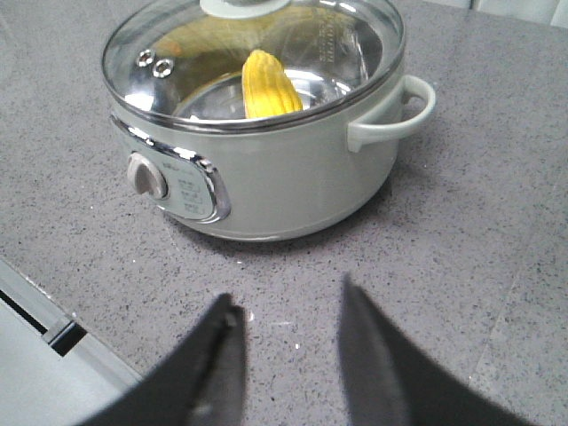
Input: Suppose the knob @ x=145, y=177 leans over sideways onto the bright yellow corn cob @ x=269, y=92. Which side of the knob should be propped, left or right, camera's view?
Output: Right
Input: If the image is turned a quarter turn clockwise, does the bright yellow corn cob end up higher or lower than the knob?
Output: Lower
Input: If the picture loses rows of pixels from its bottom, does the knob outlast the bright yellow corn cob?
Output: No
